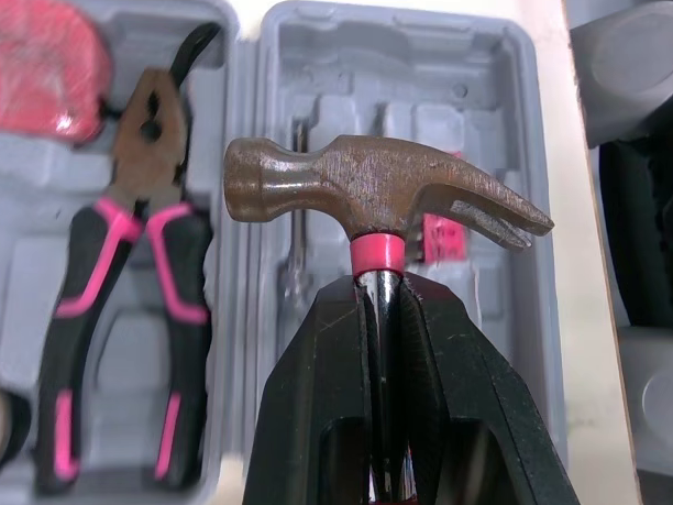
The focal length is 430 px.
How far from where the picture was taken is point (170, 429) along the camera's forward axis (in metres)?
0.15

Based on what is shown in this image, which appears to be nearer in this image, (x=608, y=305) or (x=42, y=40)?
(x=42, y=40)

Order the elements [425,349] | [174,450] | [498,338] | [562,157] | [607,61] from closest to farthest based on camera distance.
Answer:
[425,349] → [174,450] → [498,338] → [562,157] → [607,61]

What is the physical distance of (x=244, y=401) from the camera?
0.518 feet

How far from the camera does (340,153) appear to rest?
10.2 cm

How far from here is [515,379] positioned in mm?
64

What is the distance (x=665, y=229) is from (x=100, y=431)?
1.203 ft

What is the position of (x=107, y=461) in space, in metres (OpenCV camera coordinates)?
(-0.082, 0.074, 0.154)

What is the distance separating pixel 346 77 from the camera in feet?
0.62

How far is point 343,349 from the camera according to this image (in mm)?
68

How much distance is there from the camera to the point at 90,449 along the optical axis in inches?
6.07

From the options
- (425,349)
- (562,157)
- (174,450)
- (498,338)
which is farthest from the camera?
(562,157)

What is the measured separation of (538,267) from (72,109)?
19.7 centimetres

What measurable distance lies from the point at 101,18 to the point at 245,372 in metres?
0.15

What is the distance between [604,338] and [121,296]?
0.21 metres

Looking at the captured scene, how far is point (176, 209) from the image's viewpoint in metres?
0.17

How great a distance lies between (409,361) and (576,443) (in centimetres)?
16.0

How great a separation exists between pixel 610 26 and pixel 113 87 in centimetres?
34.7

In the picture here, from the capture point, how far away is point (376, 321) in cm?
9.0

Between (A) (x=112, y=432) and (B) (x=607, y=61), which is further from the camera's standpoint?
(B) (x=607, y=61)

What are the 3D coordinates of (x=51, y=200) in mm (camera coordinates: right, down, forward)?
(-109, -20, 166)

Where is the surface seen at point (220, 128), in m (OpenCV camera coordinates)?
(-0.047, -0.050, 0.176)

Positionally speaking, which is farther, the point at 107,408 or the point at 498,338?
the point at 498,338
